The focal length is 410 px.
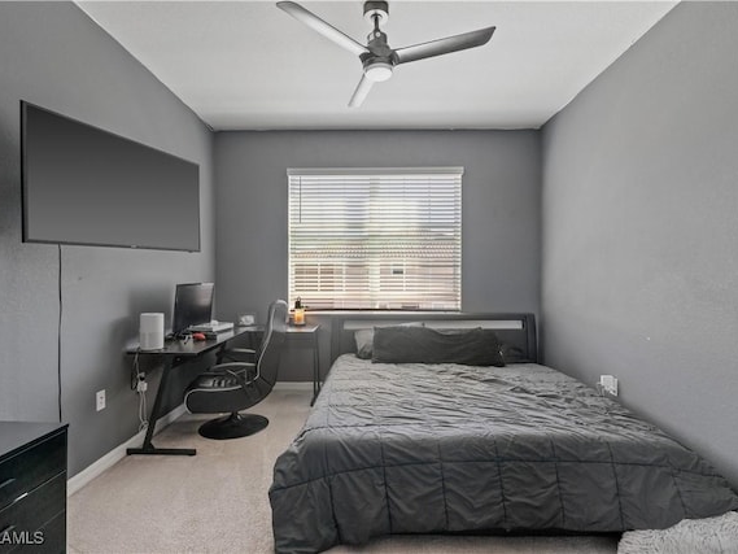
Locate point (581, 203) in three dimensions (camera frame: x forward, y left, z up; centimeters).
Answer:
(330, -170, 59)

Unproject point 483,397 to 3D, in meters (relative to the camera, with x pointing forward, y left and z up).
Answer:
(2.56, -0.71, -0.75)

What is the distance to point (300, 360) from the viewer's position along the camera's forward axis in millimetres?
4255

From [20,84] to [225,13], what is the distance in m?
1.06

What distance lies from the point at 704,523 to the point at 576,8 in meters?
2.55

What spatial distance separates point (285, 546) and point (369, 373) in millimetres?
1502

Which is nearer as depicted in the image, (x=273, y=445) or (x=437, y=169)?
(x=273, y=445)

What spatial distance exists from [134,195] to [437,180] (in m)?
2.78

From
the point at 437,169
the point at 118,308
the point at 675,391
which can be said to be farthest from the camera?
the point at 437,169

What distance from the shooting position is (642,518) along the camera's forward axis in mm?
1802

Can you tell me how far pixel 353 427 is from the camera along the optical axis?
2.08 metres

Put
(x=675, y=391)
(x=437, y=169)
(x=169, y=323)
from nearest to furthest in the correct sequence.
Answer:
(x=675, y=391), (x=169, y=323), (x=437, y=169)

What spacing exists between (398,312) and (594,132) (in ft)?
7.55

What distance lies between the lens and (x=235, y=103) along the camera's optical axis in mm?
3494

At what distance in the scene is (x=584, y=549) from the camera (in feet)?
6.04

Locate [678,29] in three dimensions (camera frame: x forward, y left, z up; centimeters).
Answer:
(219, -165, 132)

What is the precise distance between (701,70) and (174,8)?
108 inches

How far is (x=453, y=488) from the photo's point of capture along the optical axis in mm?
1874

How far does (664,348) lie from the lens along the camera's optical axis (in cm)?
232

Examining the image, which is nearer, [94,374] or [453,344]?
[94,374]

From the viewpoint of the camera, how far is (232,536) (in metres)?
1.95

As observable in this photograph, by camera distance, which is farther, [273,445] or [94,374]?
[273,445]

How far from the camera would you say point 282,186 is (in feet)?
13.9
